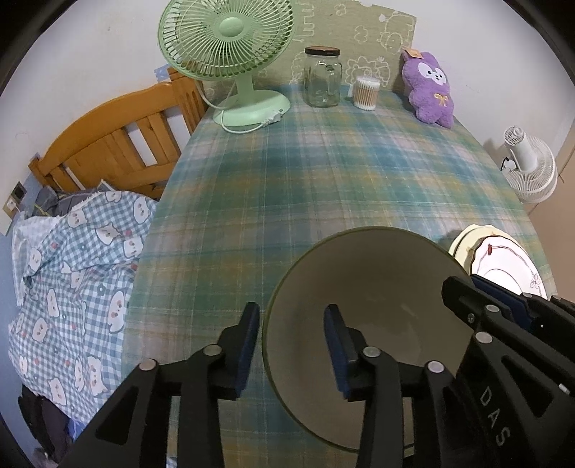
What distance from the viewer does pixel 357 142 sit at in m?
0.337

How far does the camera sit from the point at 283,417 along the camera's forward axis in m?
0.156

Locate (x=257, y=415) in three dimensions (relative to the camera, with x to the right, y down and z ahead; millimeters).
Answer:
(-29, 147, 158)

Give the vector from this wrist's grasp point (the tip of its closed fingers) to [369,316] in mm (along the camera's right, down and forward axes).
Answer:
(58, 12, 17)

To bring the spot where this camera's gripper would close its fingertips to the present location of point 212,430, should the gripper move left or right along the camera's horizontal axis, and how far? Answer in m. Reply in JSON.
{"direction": "left", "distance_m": 0.021}

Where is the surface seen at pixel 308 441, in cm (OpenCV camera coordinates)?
(1.7, 17.0, 14.3)

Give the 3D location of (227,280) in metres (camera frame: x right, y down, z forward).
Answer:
(-0.065, 0.030, 0.225)

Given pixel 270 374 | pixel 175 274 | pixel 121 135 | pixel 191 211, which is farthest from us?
pixel 121 135

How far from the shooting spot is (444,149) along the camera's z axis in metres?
0.337

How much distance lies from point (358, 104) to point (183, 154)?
0.388 m

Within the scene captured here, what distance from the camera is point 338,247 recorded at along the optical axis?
0.431ft

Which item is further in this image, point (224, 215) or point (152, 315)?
point (224, 215)

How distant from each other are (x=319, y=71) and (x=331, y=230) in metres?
0.341

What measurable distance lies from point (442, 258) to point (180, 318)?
0.238 m

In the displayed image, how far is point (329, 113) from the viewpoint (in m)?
0.393

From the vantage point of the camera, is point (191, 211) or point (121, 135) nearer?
point (191, 211)

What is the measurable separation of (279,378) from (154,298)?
191mm

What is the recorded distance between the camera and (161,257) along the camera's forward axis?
0.241m

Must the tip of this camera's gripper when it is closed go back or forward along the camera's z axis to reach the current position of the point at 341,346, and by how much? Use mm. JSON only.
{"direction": "back", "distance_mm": 50}

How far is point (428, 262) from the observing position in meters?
0.122

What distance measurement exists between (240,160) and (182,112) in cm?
35.5

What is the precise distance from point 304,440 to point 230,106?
1.846 ft

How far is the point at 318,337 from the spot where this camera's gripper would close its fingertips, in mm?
27

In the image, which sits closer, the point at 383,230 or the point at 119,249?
the point at 383,230

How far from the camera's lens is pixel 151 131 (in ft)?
1.663

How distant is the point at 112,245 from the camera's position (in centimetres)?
50.5

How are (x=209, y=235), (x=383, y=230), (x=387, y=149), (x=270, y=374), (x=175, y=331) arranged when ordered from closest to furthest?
(x=270, y=374) → (x=383, y=230) → (x=175, y=331) → (x=209, y=235) → (x=387, y=149)
